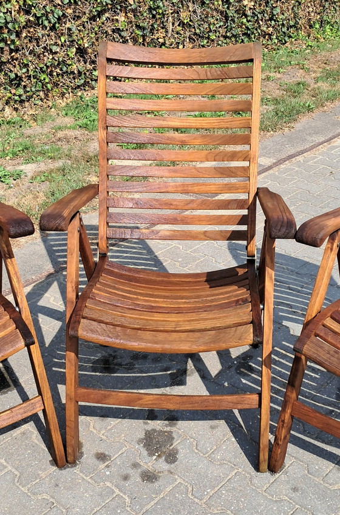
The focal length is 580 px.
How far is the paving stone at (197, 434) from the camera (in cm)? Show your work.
Edges: (160, 425), (230, 435)
Real size: about 31.5 cm
Size in pixels = sqrt((230 - 160)^2 + (435 - 425)^2) = 71 px
Distance = focal length * real size / size in pixels = 580 * 31.5 / 71 = 257.3 cm
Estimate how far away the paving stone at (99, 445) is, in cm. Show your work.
Edges: (91, 417), (91, 476)
Real size: about 25.5 cm
Size in pixels = 476 - 417 = 59 px
Distance = focal length * real size / size in pixels = 580 * 25.5 / 59 = 250.7 cm
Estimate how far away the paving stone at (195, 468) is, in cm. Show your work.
Edges: (148, 433), (228, 478)
Real size: about 37.7 cm
Size in pixels = sqrt((228 - 148)^2 + (478 - 433)^2) = 92 px
Distance = focal length * real size / size in pixels = 580 * 37.7 / 92 = 237.7 cm
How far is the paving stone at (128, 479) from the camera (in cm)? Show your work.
Edges: (95, 477), (176, 477)
Real size: about 32.3 cm
Size in pixels = 176 - 95 = 81 px
Distance = focal length * real size / size in pixels = 580 * 32.3 / 81 = 231.3 cm
